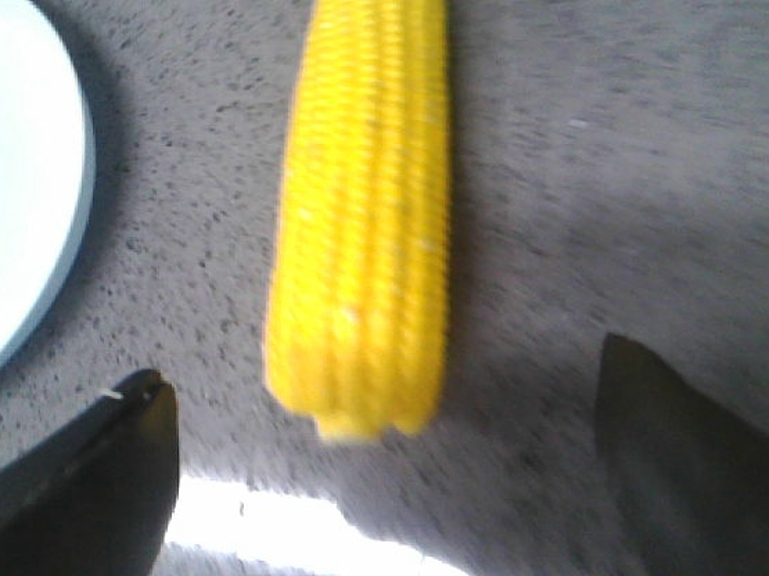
Aiming the tool tip at the plate @ (14, 119) without moving forward requires 141 millimetres to the left and 18 millimetres up.
Distance from the fingertips to the corn @ (356, 320): 57 millimetres.
The plate @ (14, 119) is at a depth of 260 millimetres.
